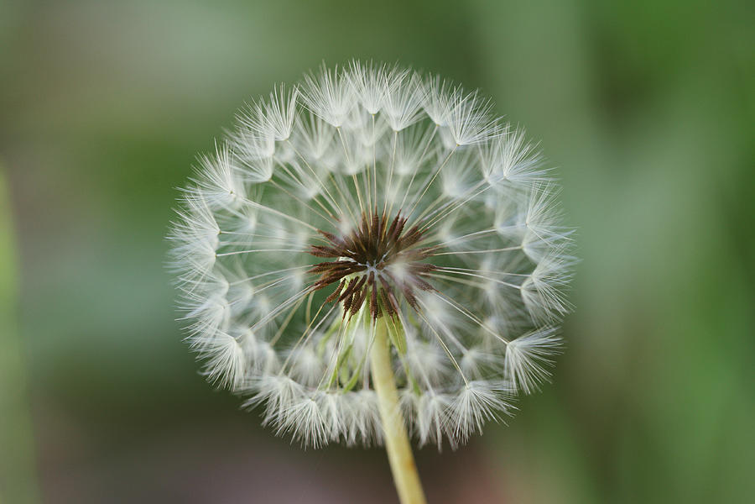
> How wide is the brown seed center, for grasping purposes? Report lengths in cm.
1.4
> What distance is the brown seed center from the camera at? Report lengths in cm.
9.4
